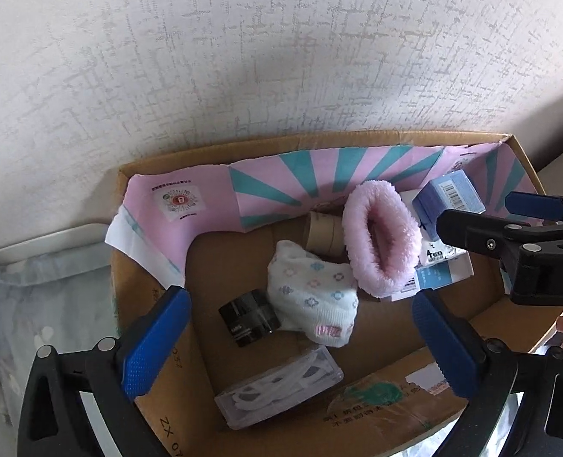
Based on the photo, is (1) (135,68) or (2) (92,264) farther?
(2) (92,264)

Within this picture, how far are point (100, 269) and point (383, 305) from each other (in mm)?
290

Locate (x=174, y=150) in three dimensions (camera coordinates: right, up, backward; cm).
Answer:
(-6.6, 4.7, -14.7)

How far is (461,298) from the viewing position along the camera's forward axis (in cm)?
21.6

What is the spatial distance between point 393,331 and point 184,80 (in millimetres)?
239

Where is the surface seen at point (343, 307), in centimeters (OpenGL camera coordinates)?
(4.2, -5.5, -17.2)

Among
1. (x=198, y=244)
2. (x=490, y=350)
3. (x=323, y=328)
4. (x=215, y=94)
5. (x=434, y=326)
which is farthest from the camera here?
(x=198, y=244)

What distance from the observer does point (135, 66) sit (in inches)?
3.43

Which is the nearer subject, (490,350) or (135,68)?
(490,350)

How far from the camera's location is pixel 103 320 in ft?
0.71

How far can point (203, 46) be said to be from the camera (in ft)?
0.30

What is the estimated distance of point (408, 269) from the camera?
0.509ft

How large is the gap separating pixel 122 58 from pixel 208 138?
72 millimetres

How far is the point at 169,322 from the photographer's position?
3.87 inches

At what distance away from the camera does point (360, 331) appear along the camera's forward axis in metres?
0.20

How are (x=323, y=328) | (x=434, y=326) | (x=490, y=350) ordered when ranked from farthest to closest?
(x=323, y=328)
(x=434, y=326)
(x=490, y=350)

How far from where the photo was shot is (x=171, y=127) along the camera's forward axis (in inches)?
5.13

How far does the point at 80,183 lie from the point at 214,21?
151 millimetres

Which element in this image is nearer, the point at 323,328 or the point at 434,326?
the point at 434,326

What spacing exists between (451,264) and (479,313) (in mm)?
91

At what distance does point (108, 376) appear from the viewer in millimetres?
57

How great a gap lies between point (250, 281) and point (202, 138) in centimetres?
12.2

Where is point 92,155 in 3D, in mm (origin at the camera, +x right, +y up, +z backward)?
(-124, 46, -134)
